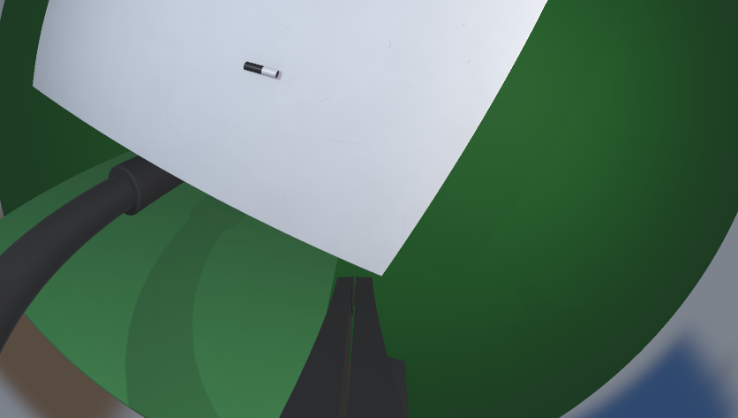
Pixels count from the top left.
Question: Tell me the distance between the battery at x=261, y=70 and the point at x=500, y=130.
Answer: Roughly 118.6 cm.

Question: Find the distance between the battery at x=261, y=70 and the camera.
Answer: Roughly 28.3 cm.

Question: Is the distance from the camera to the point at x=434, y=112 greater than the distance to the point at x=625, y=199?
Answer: No.

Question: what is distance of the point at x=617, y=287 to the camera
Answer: Roughly 161.2 cm.

